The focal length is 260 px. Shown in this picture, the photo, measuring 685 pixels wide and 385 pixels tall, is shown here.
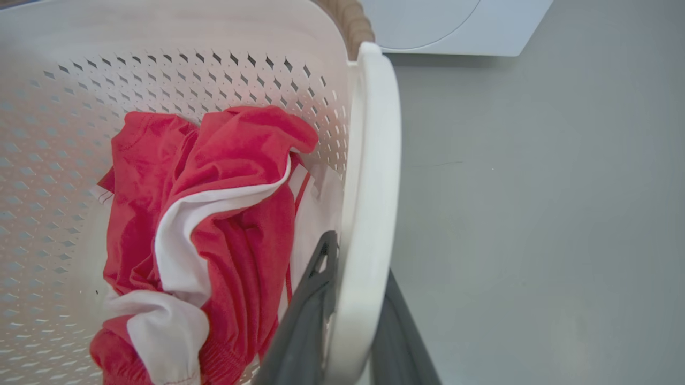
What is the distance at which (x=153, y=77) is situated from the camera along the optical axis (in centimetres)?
19.1

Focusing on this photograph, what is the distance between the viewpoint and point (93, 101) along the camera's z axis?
0.20 m

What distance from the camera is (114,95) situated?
8.09 inches
